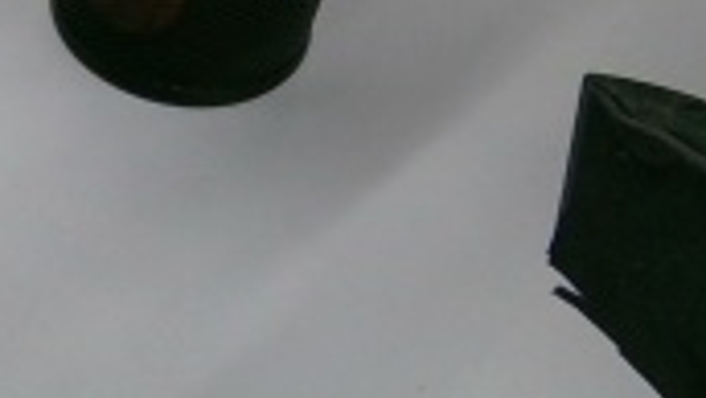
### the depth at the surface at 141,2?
231 millimeters

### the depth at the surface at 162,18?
235 millimeters

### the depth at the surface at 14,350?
198 millimeters

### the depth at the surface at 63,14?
252 millimeters

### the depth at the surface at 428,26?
309 millimeters

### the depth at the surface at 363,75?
286 millimeters

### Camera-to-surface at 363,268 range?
243 millimeters

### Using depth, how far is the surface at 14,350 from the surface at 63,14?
105 millimeters

